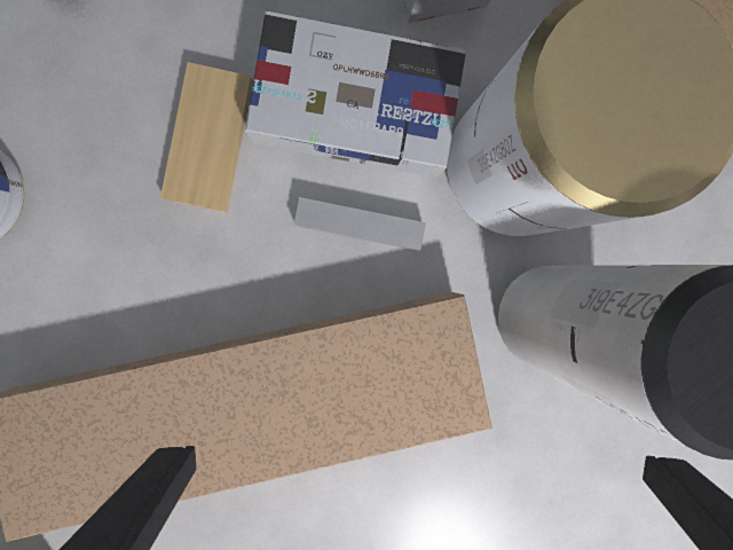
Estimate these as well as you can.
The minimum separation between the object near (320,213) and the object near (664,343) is 1.9 inches.
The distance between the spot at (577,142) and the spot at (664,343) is 2.5 inches.
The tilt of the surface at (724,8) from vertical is 90 degrees.
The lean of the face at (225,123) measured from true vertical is 90 degrees.
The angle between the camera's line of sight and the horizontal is 87 degrees.
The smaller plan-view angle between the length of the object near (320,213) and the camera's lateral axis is 11 degrees.
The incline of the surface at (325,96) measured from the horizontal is 0 degrees.
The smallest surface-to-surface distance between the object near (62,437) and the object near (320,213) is 1.0 inches.
